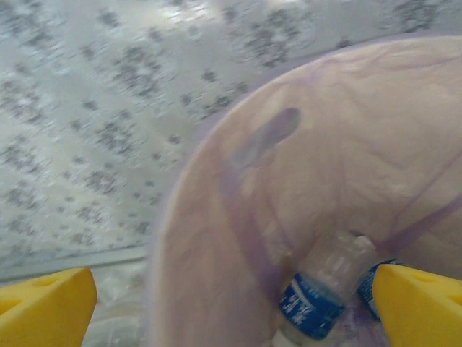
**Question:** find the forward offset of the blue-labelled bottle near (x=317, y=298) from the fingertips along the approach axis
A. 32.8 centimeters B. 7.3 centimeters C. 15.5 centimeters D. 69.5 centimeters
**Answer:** C

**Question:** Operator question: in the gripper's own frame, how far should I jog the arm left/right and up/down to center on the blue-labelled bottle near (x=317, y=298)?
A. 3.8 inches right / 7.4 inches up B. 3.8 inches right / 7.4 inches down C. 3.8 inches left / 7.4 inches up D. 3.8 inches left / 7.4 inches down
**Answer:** B

